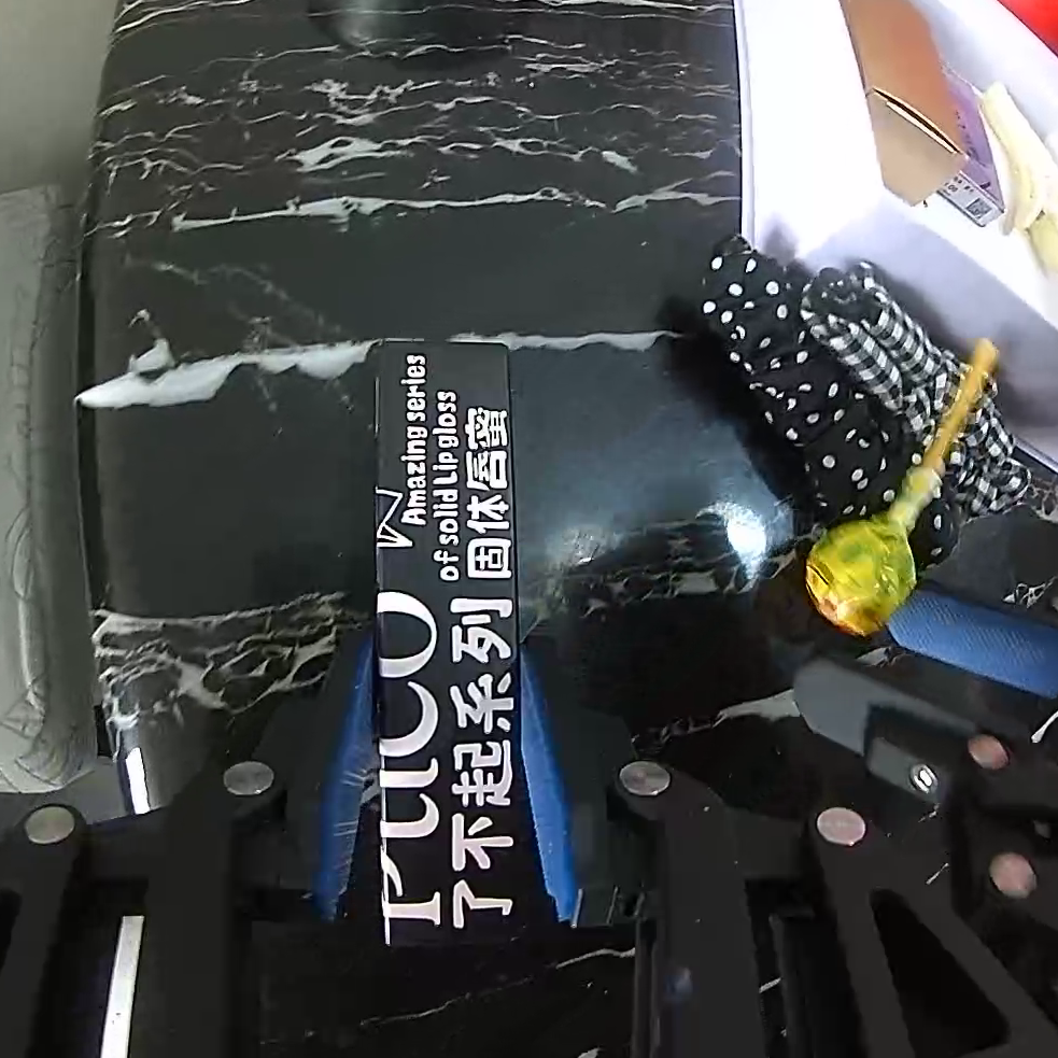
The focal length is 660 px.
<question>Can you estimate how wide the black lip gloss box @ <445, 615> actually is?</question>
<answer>About 2.5cm.</answer>
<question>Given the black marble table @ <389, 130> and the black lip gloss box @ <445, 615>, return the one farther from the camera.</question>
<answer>The black marble table.</answer>
